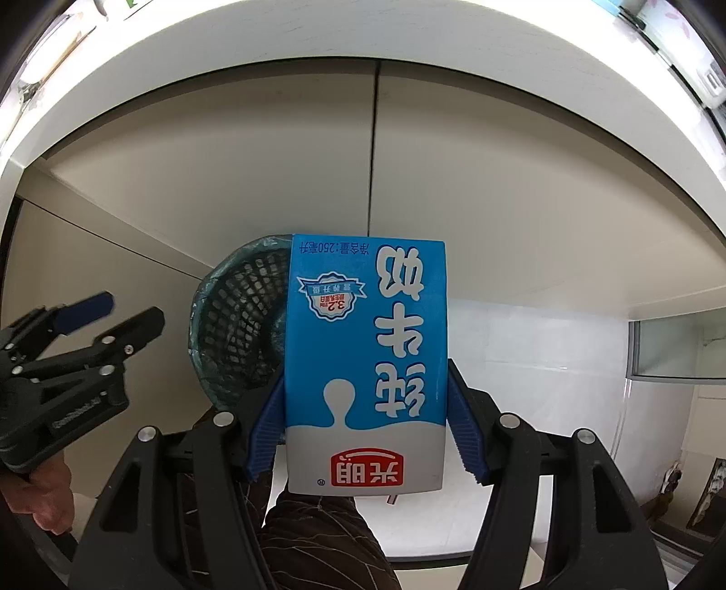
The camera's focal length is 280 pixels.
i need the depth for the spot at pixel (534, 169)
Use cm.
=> The camera is 15.8cm from the spot at pixel (534, 169).
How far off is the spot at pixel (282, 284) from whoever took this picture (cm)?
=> Roughly 47.3cm from the viewpoint.
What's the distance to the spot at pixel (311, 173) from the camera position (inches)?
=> Looks like 8.6in.
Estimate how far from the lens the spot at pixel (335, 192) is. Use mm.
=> It's about 247mm away.
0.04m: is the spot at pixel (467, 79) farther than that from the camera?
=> yes
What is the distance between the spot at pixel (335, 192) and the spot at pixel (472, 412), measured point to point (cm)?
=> I get 22.3cm.
